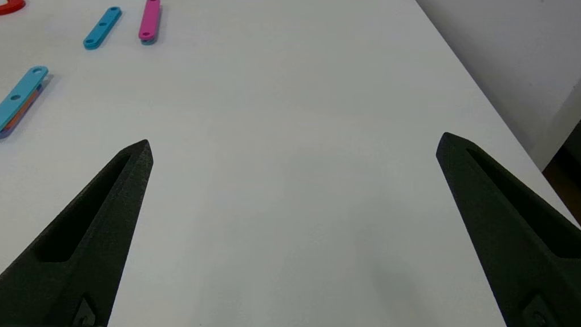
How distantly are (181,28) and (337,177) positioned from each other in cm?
33.0

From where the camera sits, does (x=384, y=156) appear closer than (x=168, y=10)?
Yes

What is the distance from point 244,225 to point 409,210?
0.123m

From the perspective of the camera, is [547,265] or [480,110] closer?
[547,265]

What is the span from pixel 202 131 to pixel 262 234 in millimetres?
129

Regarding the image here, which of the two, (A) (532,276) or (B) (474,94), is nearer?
(A) (532,276)

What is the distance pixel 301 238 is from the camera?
0.259 m

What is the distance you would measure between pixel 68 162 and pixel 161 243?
12.6cm

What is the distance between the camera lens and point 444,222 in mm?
277

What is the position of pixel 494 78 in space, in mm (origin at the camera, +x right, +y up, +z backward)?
(241, 101, -455)

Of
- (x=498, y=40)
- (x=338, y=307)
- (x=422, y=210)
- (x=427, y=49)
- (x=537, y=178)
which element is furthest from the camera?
(x=427, y=49)

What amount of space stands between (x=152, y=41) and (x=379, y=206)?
35.7 cm

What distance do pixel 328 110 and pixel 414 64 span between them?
15.2 cm

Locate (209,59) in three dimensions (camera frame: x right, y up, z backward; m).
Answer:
(-0.098, 0.124, -0.438)

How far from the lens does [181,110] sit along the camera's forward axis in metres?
0.361

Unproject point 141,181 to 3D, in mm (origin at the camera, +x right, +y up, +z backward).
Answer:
(-48, -6, -116)

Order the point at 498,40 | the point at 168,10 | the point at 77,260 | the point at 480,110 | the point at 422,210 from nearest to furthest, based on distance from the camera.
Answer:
the point at 77,260, the point at 422,210, the point at 480,110, the point at 498,40, the point at 168,10

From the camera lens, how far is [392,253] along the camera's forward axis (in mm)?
254

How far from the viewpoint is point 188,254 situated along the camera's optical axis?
9.56 inches

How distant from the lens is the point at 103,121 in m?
0.344

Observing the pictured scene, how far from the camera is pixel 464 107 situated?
15.40 inches

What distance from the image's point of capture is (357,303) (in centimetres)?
22.5

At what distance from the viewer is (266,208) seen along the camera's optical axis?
0.277 meters
